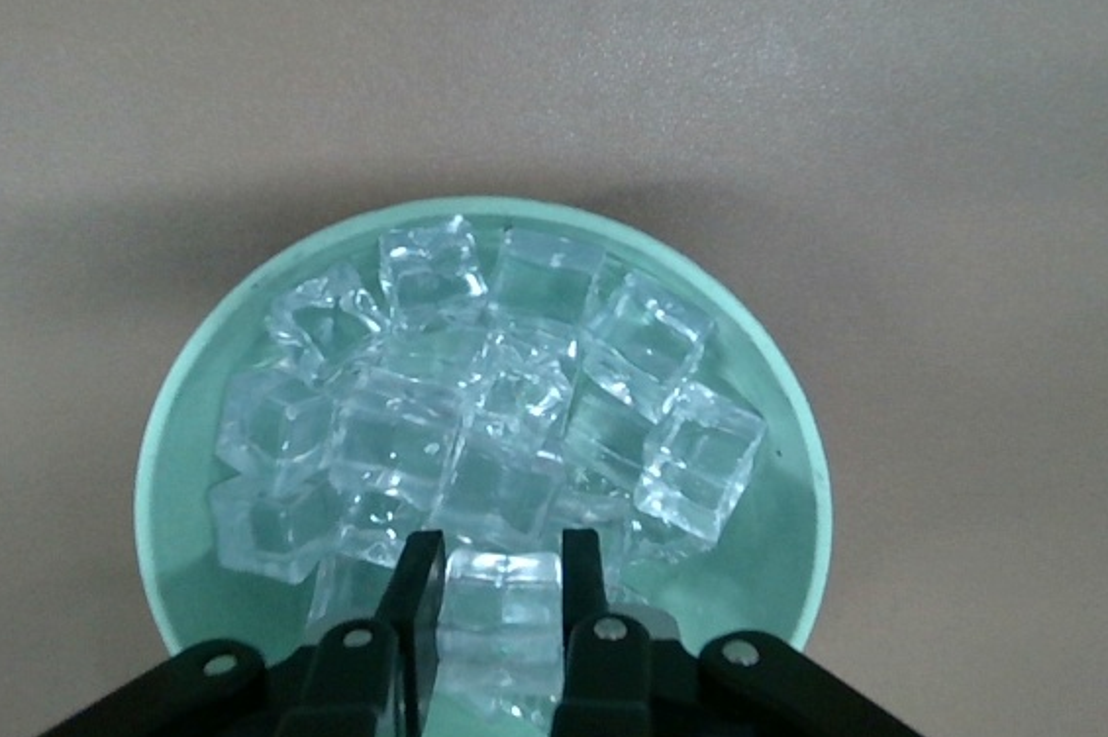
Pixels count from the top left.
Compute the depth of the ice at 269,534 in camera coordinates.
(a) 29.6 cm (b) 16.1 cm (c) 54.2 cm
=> b
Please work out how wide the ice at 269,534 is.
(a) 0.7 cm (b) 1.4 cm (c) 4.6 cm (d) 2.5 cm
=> d
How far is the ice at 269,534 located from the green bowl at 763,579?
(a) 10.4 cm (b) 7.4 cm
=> a
